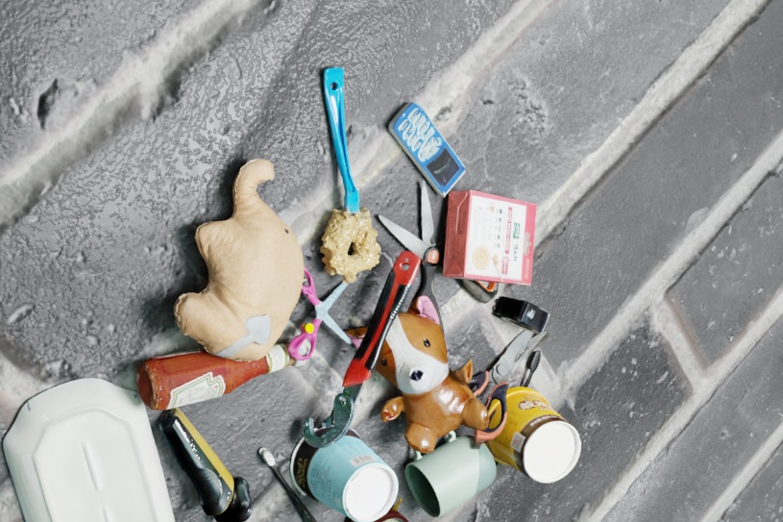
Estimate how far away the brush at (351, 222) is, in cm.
106.3
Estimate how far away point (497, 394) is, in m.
1.245
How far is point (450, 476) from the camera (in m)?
1.197
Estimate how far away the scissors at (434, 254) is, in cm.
117.4
